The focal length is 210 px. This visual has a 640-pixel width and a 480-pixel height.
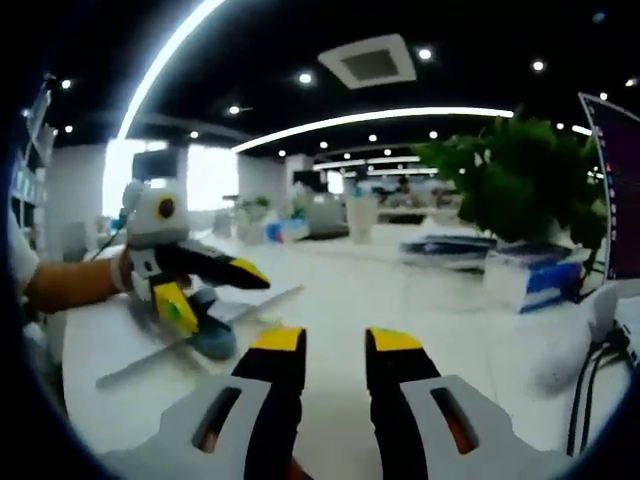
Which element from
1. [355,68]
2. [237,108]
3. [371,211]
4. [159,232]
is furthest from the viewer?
[237,108]

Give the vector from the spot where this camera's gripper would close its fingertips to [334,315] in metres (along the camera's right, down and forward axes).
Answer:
(-0.009, 0.031, 0.082)

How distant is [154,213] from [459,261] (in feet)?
1.547

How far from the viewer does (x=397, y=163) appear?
194.36 inches

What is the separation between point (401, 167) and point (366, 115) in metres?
1.868

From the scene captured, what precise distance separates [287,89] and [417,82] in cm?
206.5

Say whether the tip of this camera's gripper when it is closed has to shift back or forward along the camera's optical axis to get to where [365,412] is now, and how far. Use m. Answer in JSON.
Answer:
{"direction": "back", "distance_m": 0.041}

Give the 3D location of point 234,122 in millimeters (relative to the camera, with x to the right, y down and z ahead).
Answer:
(-2090, -2365, 3767)

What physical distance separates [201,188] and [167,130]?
1.656m

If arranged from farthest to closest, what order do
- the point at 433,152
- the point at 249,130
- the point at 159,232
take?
the point at 249,130
the point at 433,152
the point at 159,232

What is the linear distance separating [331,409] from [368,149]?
5526 millimetres

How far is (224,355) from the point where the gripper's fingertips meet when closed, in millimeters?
102

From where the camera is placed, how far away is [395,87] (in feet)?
8.892

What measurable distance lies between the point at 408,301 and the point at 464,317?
7.2cm

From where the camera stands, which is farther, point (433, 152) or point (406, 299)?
point (433, 152)

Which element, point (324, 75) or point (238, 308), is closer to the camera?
point (238, 308)

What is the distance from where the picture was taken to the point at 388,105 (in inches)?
130.29

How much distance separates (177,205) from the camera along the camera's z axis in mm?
186

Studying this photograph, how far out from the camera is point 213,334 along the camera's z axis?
0.131m

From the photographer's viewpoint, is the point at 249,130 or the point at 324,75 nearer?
the point at 324,75

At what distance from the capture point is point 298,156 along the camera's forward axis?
559.0cm

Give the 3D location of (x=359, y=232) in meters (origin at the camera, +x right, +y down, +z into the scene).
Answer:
(0.081, -0.001, 0.621)

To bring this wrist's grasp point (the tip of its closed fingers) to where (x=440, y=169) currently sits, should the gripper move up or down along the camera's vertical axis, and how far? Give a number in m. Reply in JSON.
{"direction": "up", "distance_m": 0.158}

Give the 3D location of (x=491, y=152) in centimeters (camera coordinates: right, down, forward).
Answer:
(23.4, -11.8, 23.1)

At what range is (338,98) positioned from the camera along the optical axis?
317.7 cm

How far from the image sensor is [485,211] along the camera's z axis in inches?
9.20

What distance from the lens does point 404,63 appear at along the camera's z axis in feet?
5.791
